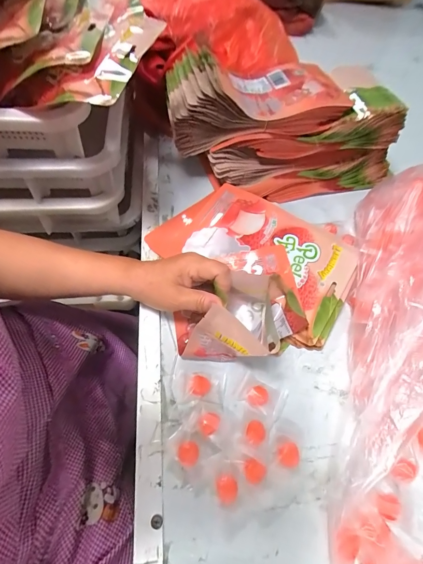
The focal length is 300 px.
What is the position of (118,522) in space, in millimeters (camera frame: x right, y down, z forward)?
(-99, 255, 322)

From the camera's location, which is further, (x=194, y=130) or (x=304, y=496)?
(x=194, y=130)

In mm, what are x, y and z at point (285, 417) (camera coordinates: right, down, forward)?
(78, 144, 321)

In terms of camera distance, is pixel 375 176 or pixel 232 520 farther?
pixel 375 176

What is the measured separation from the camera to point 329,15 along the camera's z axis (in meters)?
0.66

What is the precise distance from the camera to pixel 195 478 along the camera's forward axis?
286mm

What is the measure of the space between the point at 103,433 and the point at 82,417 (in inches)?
1.31

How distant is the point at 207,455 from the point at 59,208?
36.4 cm

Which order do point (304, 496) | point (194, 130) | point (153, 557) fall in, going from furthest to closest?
point (194, 130) → point (304, 496) → point (153, 557)

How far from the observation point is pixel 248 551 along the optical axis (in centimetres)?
26.4

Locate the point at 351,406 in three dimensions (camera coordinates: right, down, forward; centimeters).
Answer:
(14.2, 12.7, 30.9)

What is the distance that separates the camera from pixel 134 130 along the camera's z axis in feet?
1.89

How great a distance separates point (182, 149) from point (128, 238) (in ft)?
0.65

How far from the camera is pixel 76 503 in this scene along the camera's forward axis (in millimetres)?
314

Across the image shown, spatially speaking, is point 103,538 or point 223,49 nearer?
point 103,538

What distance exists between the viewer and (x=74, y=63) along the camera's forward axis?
0.29 meters

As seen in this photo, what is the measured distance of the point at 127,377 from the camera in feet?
1.64

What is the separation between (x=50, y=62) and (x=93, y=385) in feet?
1.24

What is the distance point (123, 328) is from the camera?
0.57 metres

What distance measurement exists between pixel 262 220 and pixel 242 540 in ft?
1.15

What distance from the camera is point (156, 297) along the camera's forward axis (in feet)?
1.09

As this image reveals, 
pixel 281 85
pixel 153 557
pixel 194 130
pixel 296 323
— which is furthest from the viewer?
pixel 281 85

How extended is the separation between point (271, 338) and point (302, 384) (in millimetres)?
92
